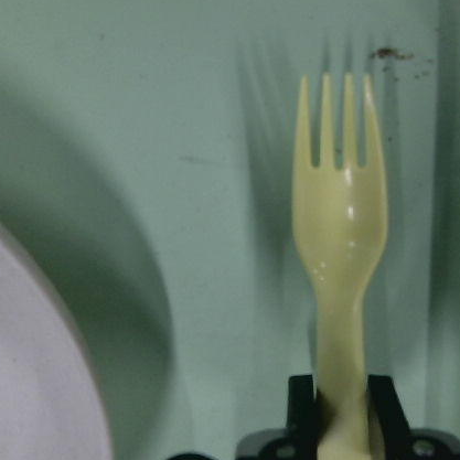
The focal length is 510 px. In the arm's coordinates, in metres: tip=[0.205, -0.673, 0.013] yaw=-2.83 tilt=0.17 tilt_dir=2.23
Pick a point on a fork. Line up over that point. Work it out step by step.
Fork: at (340, 206)
Going straight down, the gripper lands at: (341, 412)
Error right in the picture ≈ -0.001 m
Error up in the picture ≈ 0.065 m
Picture right, in the arm's axes = (cos(yaw), sin(yaw)) = (cos(-2.83), sin(-2.83)) = (-0.952, -0.307)
Picture up, in the arm's axes = (-sin(yaw), cos(yaw)) = (0.307, -0.952)
Move = error right · picture right + error up · picture up = -0.001 · (-0.952, -0.307) + 0.065 · (0.307, -0.952) = (0.021, -0.062) m
New position = tip + move = (0.205, -0.673) + (0.021, -0.062) = (0.226, -0.735) m
Distance to move = √(0.021² + (-0.062)²) = 0.065 m
Lined up before the move (within 0.02 m)? 0.065 ≥ 0.02, so no
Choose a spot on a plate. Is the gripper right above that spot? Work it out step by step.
Plate: at (27, 421)
Going straight down, the gripper lands at: (341, 412)
Error right in the picture ≈ -0.102 m
Error up in the picture ≈ -0.006 m
Picture right, in the arm's axes = (cos(yaw), sin(yaw)) = (cos(-2.83), sin(-2.83)) = (-0.952, -0.307)
Picture up, in the arm's axes = (-sin(yaw), cos(yaw)) = (0.307, -0.952)
Move = error right · picture right + error up · picture up = -0.102 · (-0.952, -0.307) + (-0.006) · (0.307, -0.952) = (0.095, 0.037) m
New position = tip + move = (0.205, -0.673) + (0.095, 0.037) = (0.300, -0.636) m
Distance to move = √(0.095² + 0.037²) = 0.102 m
Lined up (within 0.02 m)? 0.102 ≥ 0.02, so no
